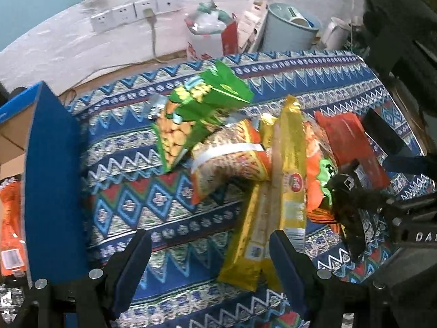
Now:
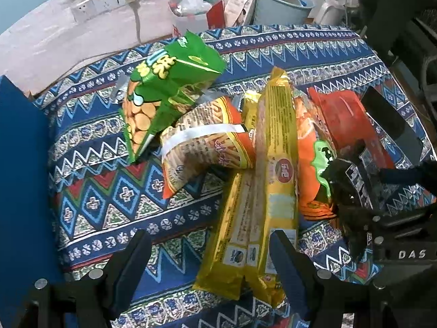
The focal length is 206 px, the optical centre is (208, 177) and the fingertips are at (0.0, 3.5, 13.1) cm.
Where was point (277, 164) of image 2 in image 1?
[290, 177]
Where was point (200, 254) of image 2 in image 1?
[223, 252]
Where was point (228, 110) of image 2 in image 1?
[250, 131]
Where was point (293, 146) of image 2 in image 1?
[303, 162]
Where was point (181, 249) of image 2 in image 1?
[207, 248]
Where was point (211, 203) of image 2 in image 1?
[233, 209]
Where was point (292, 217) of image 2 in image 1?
[301, 219]
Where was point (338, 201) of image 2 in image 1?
[338, 208]
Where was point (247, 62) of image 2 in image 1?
[263, 87]
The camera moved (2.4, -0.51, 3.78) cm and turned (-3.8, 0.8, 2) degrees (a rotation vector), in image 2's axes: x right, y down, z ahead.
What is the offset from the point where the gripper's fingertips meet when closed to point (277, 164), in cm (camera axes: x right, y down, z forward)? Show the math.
Same point in image 1: (290, 177)
Lens distortion: too large to triangulate
Depth by eye ≈ 15.4 cm
Right of the camera = (x - centre x) * depth / focal length = (277 - 208) * 15.4 / 206 = 5.2 cm
Down from the camera = (y - centre y) * depth / focal length = (164 - 177) * 15.4 / 206 = -1.0 cm
From the fingertips = (right, down, depth) - fingertips = (5.2, -1.0, 15.4) - (0.0, 3.5, 13.1) = (5.2, -4.5, 2.3) cm
Between the fingers? no
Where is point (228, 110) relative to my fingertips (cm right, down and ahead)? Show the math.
Same point in image 1: (250, 131)
Lens distortion: small
Without the rotation = (250, 131) rotated by (3.8, -0.8, -2) degrees = (246, 115)
Disparity in x = 246 - 228 = 18 px
Pixels from centre = 246 - 208 = 38 px
Depth = (focal length * move right - pixels from centre * move ahead) / disparity = (206 * 2.4 - 38 * 3.78) / 18 = (494.4 - 143.64) / 18 = 350.76 / 18 = 19.5 cm
Right of the camera ≈ 1.9 cm
Down from the camera ≈ -6.6 cm
From the fingertips = (right, down, depth) - fingertips = (1.9, -6.6, 19.5) - (0.0, 3.5, 13.1) = (1.9, -10.1, 6.4) cm
Between the fingers? no
